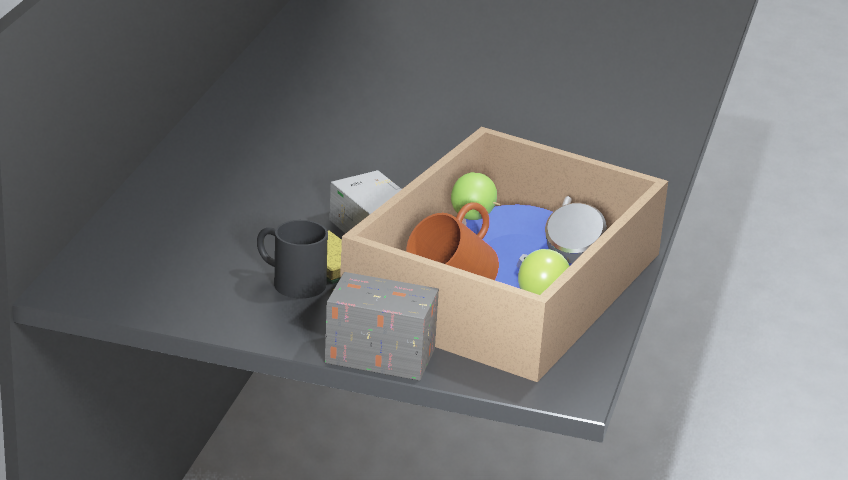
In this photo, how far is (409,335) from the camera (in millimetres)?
2504

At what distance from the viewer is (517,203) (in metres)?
2.924

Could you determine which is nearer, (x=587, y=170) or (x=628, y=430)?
(x=587, y=170)

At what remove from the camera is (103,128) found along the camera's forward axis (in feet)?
9.323

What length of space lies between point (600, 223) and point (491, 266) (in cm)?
17.8

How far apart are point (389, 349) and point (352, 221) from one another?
354mm

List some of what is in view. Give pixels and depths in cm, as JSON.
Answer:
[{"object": "mug", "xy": [455, 242], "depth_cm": 270.0}, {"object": "box", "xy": [381, 325], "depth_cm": 250.8}]

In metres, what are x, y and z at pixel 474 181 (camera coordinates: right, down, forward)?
(0.070, -0.081, 2.715)

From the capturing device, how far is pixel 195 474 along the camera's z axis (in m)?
3.510

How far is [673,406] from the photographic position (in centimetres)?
378.0

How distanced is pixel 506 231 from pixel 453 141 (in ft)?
1.251

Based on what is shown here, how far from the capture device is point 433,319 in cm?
255.3

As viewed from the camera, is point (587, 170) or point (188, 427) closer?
point (587, 170)

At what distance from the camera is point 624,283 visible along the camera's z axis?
275.1 cm

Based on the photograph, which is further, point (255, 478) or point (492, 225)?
point (255, 478)

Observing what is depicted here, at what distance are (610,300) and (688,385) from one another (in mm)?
1175

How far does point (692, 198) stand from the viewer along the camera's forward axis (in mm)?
4527

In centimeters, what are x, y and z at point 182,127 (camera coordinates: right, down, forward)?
(-38.4, -17.9, 312.8)
